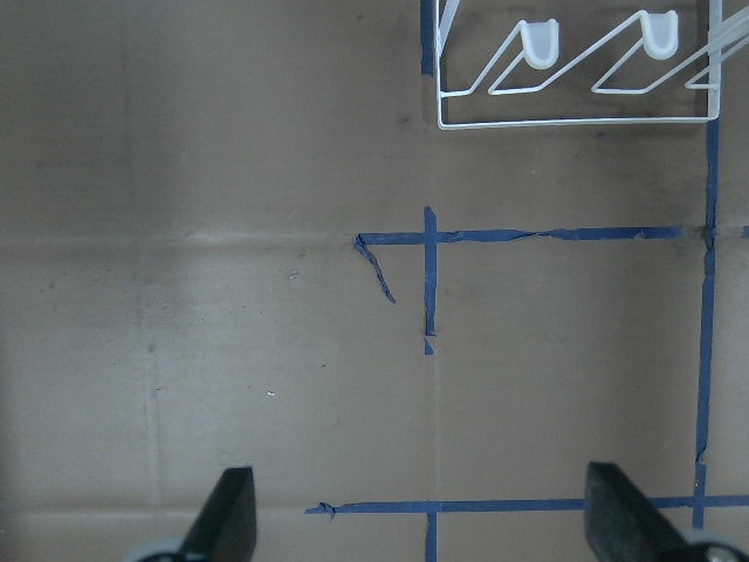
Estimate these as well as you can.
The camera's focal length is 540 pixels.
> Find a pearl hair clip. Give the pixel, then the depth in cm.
pearl hair clip not found
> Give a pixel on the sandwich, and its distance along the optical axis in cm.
no sandwich in this image
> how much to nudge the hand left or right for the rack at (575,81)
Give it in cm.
right by 15.1 cm
